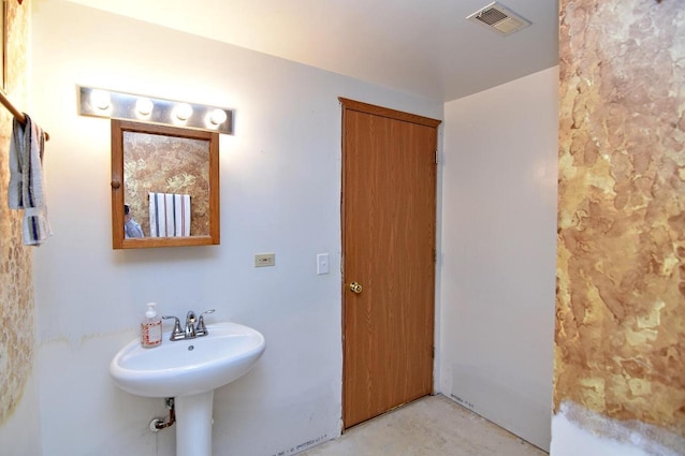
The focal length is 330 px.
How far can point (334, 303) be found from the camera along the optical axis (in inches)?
84.1

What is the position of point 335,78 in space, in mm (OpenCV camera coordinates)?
(-44, -933, 2080)

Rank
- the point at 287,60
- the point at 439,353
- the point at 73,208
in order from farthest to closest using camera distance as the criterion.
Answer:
1. the point at 439,353
2. the point at 287,60
3. the point at 73,208

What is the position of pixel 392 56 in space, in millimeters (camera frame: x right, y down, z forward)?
(278, -957, 1853)

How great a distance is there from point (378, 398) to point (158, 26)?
2.57 metres

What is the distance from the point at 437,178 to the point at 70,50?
2.30 metres

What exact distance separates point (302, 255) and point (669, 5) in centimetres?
173

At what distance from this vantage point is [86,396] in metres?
1.46

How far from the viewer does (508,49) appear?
1.78 metres

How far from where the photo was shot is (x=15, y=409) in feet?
3.67

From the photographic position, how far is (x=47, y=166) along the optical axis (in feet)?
4.54

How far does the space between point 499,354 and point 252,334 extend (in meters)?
1.69

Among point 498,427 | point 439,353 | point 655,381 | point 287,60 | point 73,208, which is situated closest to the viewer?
point 655,381

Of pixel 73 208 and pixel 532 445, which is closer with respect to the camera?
pixel 73 208

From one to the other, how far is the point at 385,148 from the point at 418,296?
1142 millimetres

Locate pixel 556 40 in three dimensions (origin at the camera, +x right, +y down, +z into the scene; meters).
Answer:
(1.07, -0.94, 1.67)

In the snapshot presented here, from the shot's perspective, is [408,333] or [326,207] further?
[408,333]

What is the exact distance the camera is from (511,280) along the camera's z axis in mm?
2213

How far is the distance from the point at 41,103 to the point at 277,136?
3.32 feet

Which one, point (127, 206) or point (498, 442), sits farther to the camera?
point (498, 442)

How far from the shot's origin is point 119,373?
1.25m

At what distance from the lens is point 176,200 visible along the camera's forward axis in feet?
5.22

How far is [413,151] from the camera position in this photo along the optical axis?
8.14 feet
